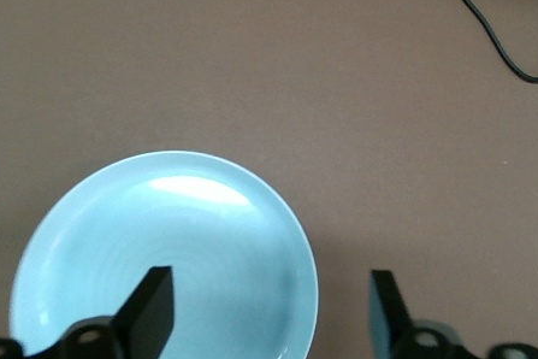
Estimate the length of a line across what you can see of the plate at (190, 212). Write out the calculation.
Real size ~ 18.4 cm
Edges: (46, 218), (309, 345)
Size in the image = sqrt((309 - 46)**2 + (345 - 218)**2) = 292 px
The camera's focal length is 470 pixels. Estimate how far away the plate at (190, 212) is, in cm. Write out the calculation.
Depth = focal length * real size / size in the image = 470 * 18.4 / 292 = 29.6 cm
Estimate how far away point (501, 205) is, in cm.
34.3
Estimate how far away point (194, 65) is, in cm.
33.3
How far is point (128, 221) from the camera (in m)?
0.30
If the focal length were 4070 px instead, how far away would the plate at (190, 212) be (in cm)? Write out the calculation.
Depth = focal length * real size / size in the image = 4070 * 18.4 / 292 = 256.5 cm
